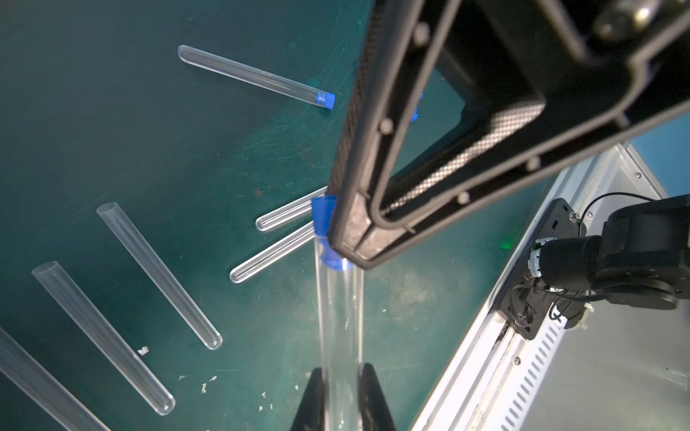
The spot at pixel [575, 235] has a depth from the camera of 362 mm.
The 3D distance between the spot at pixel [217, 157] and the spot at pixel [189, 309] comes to 137 mm.
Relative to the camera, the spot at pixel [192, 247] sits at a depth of 225 mm.
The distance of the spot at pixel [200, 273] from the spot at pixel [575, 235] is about 504 mm.
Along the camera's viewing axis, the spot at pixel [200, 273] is 225 mm out.
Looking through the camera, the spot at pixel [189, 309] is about 219 mm away.
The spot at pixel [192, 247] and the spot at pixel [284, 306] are 101 mm apart.
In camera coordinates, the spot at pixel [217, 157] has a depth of 240 mm.
